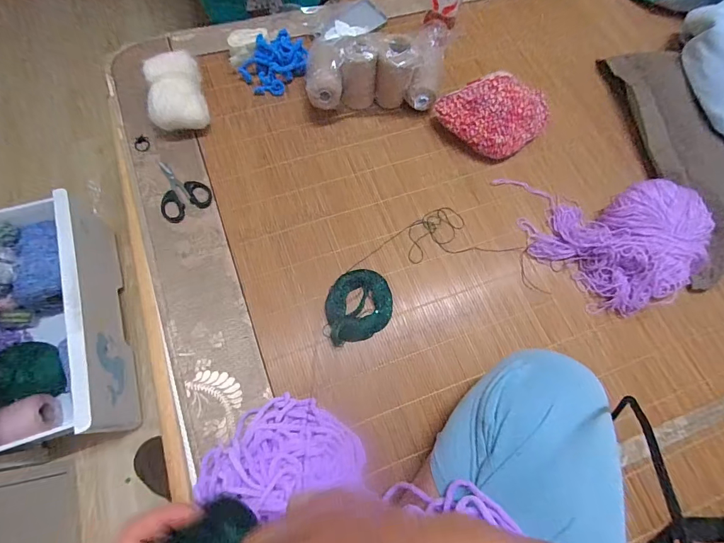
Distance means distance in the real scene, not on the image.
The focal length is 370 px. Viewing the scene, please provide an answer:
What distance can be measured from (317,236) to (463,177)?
271 mm

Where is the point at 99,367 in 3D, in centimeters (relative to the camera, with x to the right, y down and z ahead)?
(-57.4, 21.0, 80.6)

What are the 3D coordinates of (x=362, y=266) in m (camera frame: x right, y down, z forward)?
(0.000, -0.008, 0.562)

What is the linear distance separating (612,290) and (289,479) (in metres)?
0.514

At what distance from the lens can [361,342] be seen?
523 millimetres

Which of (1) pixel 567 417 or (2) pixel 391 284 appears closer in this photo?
(1) pixel 567 417

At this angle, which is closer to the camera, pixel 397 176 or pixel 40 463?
pixel 397 176

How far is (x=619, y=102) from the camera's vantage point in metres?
0.687

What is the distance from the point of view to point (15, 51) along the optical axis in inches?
45.38

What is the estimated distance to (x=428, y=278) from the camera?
1.840ft

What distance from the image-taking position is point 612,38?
759 millimetres

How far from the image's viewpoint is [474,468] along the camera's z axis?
1.194ft

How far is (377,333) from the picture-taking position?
53.0cm

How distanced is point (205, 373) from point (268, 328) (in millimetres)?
101

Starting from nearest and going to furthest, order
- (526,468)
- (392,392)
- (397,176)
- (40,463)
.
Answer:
(526,468) < (392,392) < (397,176) < (40,463)

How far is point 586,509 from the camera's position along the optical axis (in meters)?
0.341

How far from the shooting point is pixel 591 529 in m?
0.333

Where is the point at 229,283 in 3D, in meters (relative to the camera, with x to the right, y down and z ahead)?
(-0.196, 0.018, 0.542)

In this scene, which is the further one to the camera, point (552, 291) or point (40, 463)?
point (40, 463)

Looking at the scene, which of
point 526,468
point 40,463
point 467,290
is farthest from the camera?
point 40,463

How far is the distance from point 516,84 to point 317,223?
0.398m

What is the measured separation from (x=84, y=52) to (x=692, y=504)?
179.9 cm

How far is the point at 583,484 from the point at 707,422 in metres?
0.316
